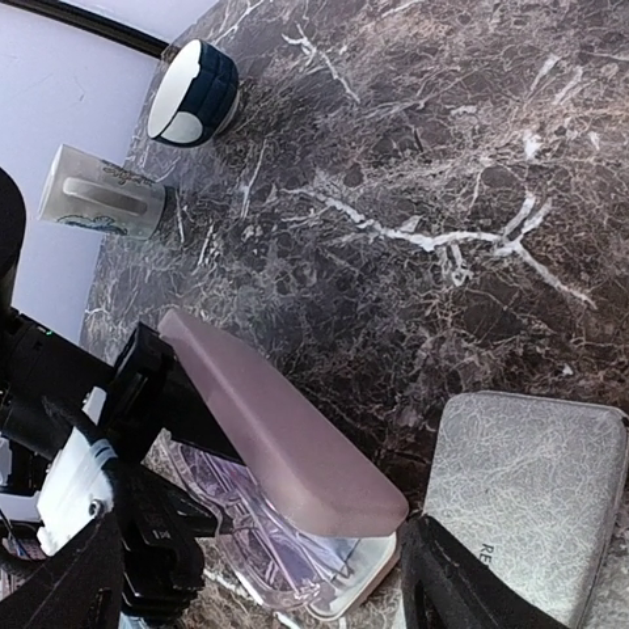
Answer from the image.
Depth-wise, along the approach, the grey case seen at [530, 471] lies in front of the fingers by 2.3 cm.
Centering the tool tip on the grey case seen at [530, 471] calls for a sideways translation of 8.3 cm right.
